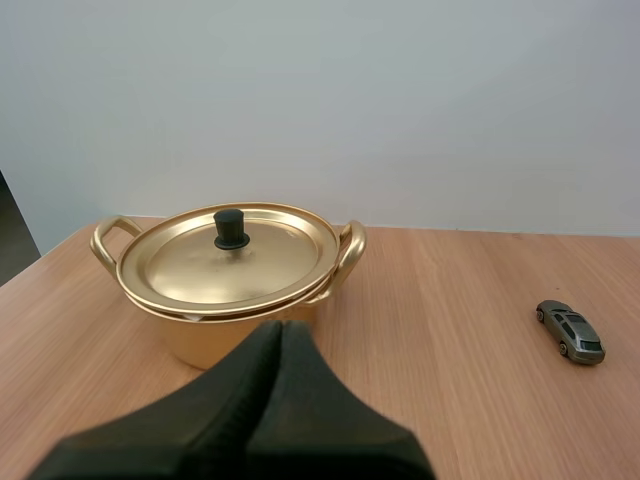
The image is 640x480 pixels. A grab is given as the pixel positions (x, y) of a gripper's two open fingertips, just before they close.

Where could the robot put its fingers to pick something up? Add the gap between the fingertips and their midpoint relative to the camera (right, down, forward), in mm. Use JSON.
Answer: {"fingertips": [[524, 336], [607, 335]], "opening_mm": 70, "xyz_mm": [197, 80, 318]}

